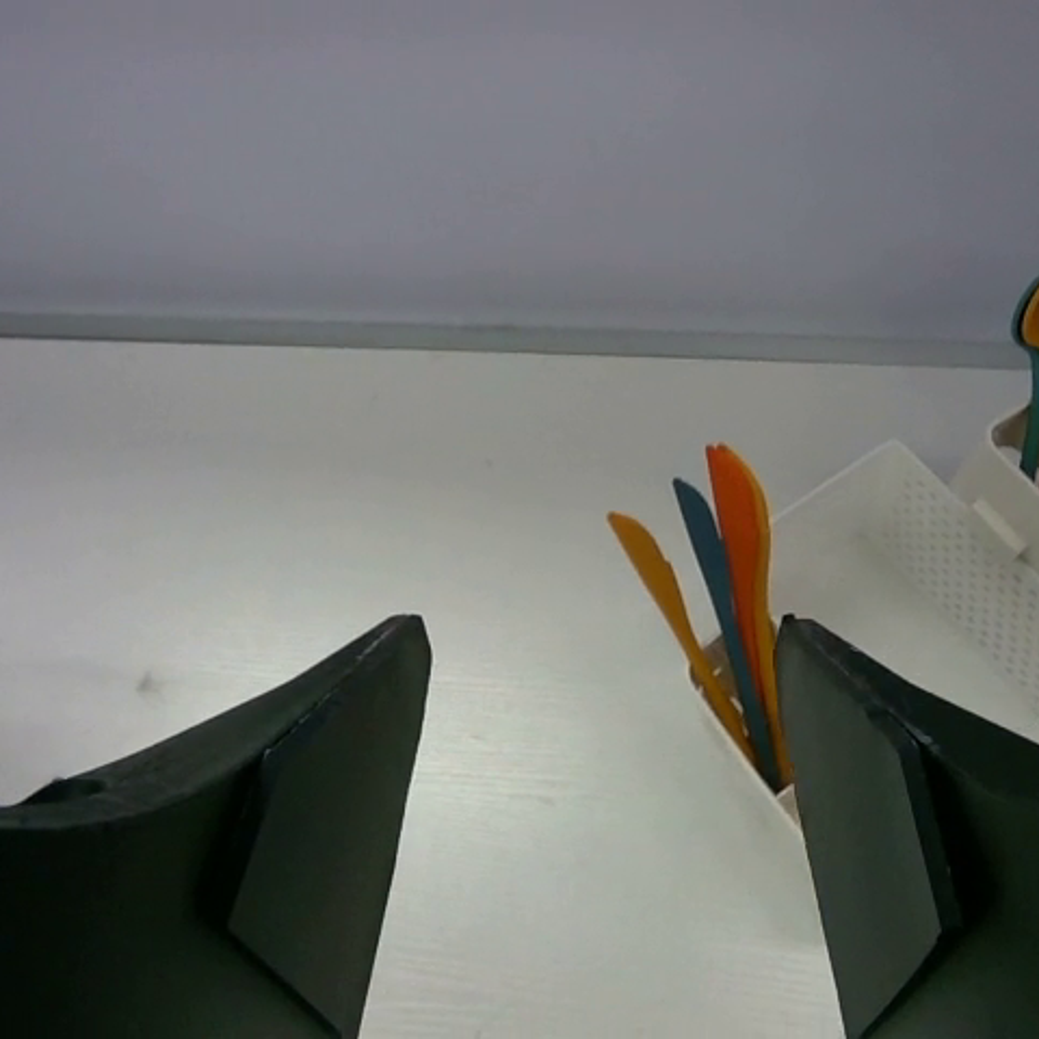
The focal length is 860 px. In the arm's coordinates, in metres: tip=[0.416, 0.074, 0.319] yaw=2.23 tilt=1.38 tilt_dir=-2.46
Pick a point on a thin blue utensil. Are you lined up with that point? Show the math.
Thin blue utensil: at (698, 518)
Going straight down, the gripper lands at: (657, 876)
Error right in the picture ≈ 0.022 m
Error up in the picture ≈ 0.094 m
Picture right, in the arm's axes = (cos(yaw), sin(yaw)) = (cos(2.23), sin(2.23)) = (-0.612, 0.790)
Picture up, in the arm's axes = (-sin(yaw), cos(yaw)) = (-0.790, -0.612)
Move = error right · picture right + error up · picture up = 0.022 · (-0.612, 0.790) + 0.094 · (-0.790, -0.612) = (-0.088, -0.040) m
Target = tip + move = (0.416, 0.074) + (-0.088, -0.040) = (0.328, 0.034) m
Distance to move = √((-0.088)² + (-0.040)²) = 0.097 m
Lined up (within 0.02 m)? 0.097 ≥ 0.02, so no
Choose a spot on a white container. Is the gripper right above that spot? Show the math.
White container: at (890, 561)
Going straight down, the gripper lands at: (657, 876)
Error right in the picture ≈ 0.138 m
Error up in the picture ≈ 0.166 m
Picture right, in the arm's axes = (cos(yaw), sin(yaw)) = (cos(2.23), sin(2.23)) = (-0.612, 0.790)
Picture up, in the arm's axes = (-sin(yaw), cos(yaw)) = (-0.790, -0.612)
Move = error right · picture right + error up · picture up = 0.138 · (-0.612, 0.790) + 0.166 · (-0.790, -0.612) = (-0.216, 0.007) m
Target = tip + move = (0.416, 0.074) + (-0.216, 0.007) = (0.200, 0.081) m
Distance to move = √((-0.216)² + 0.007²) = 0.216 m
Lined up (within 0.02 m)? 0.216 ≥ 0.02, so no
